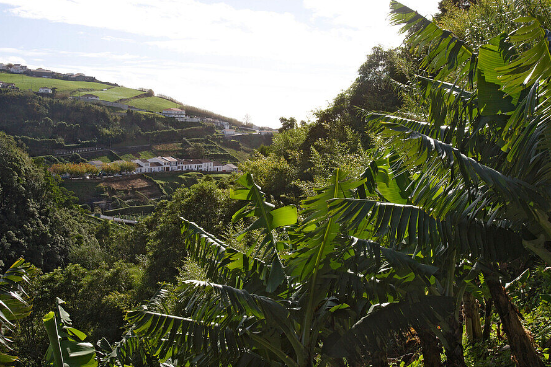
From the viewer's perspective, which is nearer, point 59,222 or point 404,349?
point 404,349

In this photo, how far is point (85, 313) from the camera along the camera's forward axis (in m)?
19.2

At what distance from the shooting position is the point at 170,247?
19.3m

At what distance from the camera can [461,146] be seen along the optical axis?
4240 millimetres

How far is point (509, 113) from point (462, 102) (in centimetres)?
76

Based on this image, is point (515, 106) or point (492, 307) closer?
point (515, 106)

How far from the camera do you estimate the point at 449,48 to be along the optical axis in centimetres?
425

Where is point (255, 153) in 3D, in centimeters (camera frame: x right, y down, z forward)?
(-180, -261, 3558)

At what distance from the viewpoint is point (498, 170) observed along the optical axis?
416cm

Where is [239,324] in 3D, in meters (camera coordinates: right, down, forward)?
(-0.38, 1.49, 4.21)

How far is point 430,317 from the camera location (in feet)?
12.3

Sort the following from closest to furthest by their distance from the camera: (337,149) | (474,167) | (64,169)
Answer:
(474,167), (337,149), (64,169)

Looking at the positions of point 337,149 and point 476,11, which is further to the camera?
point 337,149

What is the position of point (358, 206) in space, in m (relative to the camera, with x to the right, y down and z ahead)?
(0.69, 0.20, 3.41)

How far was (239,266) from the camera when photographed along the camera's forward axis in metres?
4.34

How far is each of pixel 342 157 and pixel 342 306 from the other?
10.4 metres

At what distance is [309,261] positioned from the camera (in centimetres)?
384

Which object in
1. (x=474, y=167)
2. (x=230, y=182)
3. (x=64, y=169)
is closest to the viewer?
(x=474, y=167)

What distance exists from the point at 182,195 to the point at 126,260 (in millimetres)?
9140

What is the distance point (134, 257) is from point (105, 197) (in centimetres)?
5030

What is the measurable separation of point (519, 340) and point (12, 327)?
590 cm

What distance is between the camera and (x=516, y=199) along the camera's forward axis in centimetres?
297

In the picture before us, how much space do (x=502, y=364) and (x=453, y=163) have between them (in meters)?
4.49
